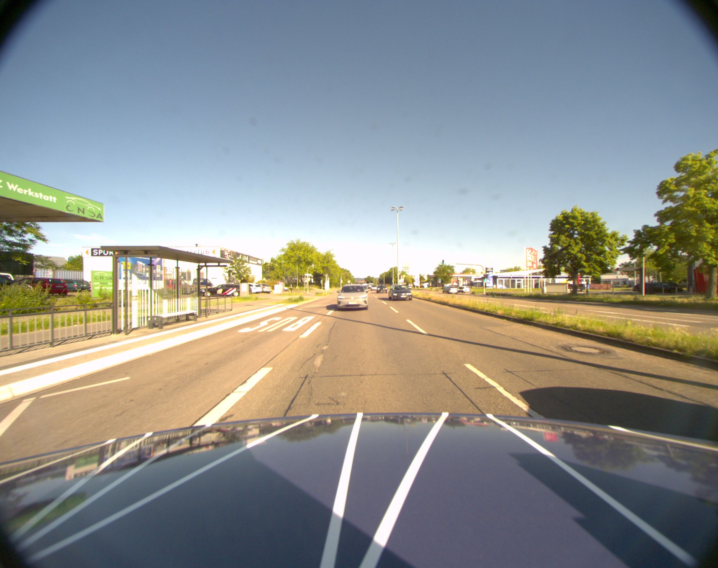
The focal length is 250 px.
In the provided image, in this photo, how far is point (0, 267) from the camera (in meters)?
36.4

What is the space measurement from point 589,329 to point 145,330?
46.0 feet

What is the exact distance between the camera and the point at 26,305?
1075 cm

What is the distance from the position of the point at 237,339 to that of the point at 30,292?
1103cm

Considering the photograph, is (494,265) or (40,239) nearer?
(40,239)

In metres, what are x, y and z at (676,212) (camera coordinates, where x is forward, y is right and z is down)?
(20.30, 25.42, -5.97)

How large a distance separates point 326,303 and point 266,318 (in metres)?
9.40

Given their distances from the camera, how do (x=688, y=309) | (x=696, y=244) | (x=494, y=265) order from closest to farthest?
(x=688, y=309), (x=696, y=244), (x=494, y=265)

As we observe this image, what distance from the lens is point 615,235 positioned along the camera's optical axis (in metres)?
29.6

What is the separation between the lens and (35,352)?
18.5 ft

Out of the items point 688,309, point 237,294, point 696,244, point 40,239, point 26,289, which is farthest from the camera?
point 40,239

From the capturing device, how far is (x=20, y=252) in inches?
1263

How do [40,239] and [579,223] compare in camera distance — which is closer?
[579,223]

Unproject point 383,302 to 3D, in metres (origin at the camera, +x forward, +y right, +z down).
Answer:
(22.29, 2.06, 1.38)

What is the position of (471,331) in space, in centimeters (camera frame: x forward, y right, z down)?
(862, 380, 152)

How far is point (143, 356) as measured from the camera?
6161mm

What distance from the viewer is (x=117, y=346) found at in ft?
22.1

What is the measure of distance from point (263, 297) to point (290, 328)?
21127mm

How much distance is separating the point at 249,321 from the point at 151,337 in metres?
4.31

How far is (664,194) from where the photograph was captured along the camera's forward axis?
66.0 feet

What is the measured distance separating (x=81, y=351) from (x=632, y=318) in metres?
20.1

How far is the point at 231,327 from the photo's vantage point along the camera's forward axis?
1029 cm

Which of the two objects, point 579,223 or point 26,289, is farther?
point 579,223
